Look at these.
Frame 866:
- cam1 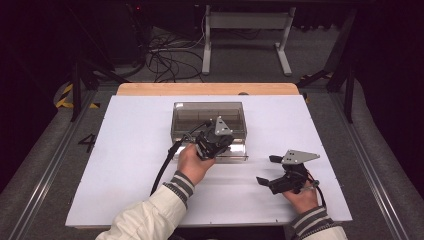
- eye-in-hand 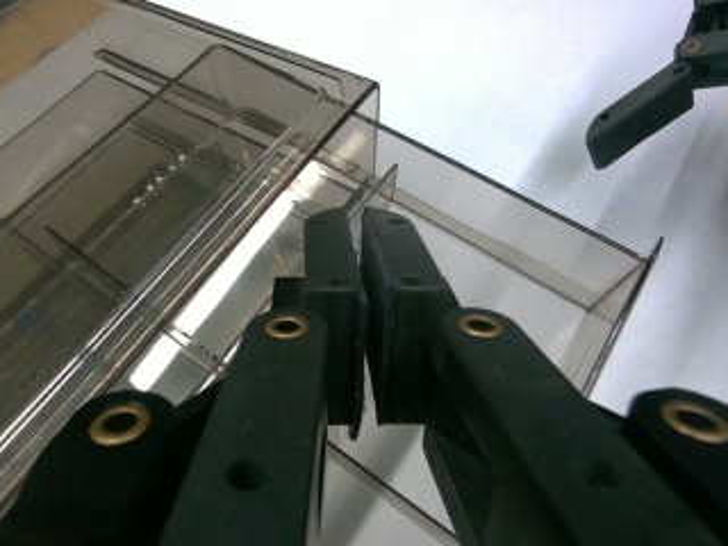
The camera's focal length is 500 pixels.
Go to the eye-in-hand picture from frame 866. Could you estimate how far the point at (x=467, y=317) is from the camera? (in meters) approx. 0.081 metres
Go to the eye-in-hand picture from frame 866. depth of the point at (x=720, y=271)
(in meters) approx. 0.226 metres
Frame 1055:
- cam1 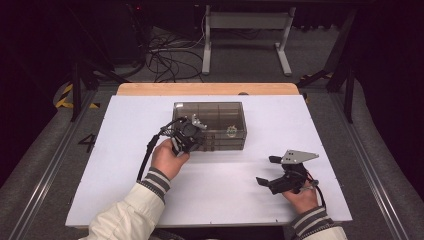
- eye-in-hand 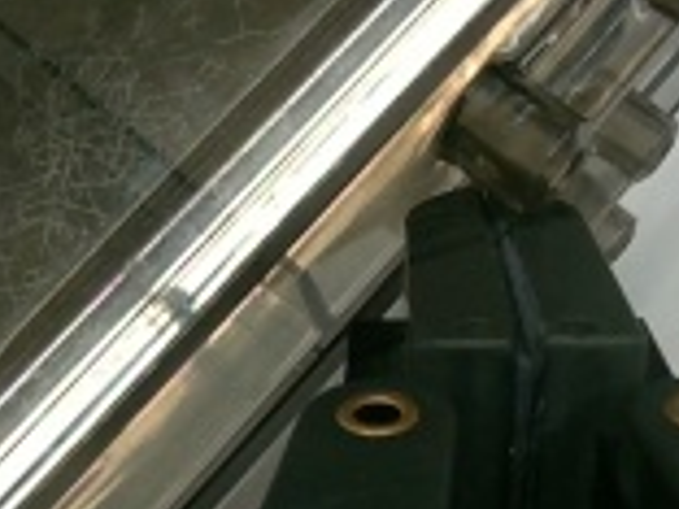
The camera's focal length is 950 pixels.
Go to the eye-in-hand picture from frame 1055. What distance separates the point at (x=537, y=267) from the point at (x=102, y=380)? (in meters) approx. 0.044 metres
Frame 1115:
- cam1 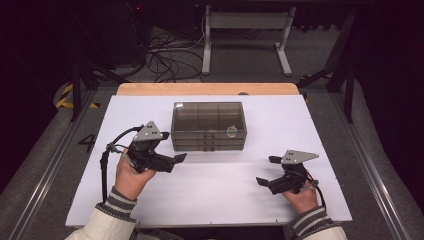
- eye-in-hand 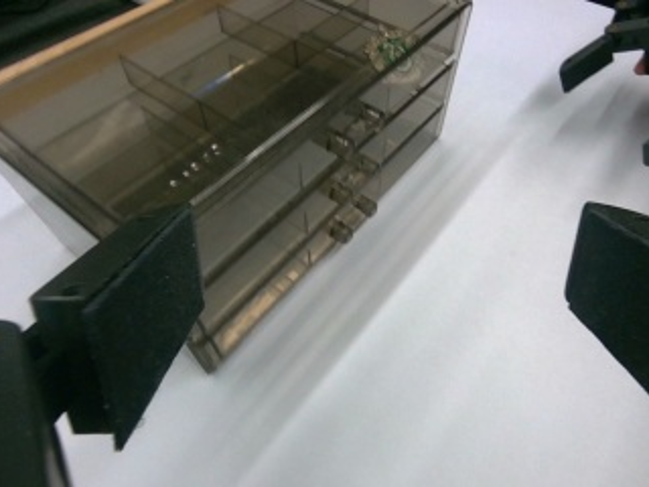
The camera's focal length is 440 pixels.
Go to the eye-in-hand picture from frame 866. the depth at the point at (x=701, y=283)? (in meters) approx. 0.223 metres
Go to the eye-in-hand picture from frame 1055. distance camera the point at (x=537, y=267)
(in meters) approx. 0.095 metres
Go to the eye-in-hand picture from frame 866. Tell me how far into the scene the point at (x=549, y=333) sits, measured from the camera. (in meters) approx. 0.212 metres
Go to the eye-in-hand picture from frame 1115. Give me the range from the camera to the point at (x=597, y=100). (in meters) approx. 0.365 metres
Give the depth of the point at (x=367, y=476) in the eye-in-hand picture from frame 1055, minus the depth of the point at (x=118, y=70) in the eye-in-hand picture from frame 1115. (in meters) -0.175 metres
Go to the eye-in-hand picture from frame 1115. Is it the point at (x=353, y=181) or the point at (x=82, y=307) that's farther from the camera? the point at (x=353, y=181)
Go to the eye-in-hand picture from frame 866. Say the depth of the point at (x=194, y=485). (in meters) approx. 0.050 metres
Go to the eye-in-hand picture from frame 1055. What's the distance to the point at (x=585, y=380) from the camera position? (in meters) approx. 0.083 metres
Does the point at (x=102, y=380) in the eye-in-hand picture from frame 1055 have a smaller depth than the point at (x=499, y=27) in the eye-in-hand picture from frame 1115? yep
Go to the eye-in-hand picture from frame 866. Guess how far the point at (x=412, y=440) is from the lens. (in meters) approx. 0.189 metres
